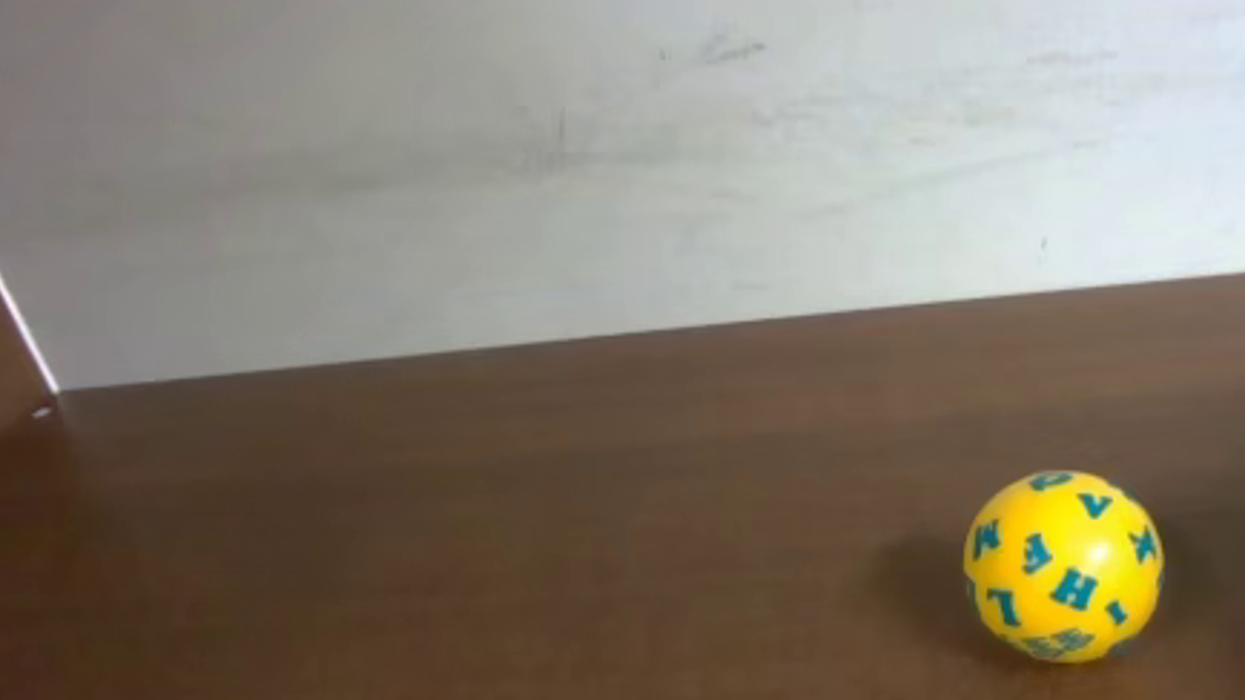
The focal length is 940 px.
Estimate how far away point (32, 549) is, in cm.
47.8
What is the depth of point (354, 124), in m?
0.558
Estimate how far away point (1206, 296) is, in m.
0.572
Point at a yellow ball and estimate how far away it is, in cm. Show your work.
Pixel: (1059, 557)
Opposite edges: (965, 566), (1163, 566)
Size in the image = 1163 - 965 = 198 px
Real size: about 6.4 cm
Distance from the camera = focal length * real size / size in the image = 940 * 6.4 / 198 = 30.4 cm
